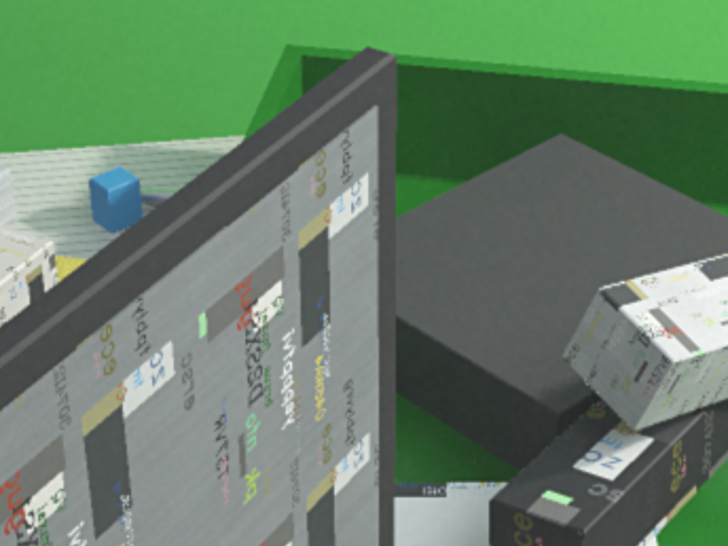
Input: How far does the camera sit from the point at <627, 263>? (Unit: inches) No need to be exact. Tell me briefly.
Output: The depth is 40 in.
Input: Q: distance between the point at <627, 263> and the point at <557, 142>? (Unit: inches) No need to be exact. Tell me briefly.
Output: Approximately 5 in.
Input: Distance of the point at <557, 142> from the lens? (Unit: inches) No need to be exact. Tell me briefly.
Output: Roughly 44 in from the viewpoint.
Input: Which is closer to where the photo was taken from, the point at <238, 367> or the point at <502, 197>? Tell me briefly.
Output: The point at <238, 367> is the nearer one.
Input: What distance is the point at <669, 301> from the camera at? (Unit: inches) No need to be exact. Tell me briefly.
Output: It's roughly 33 in from the lens.
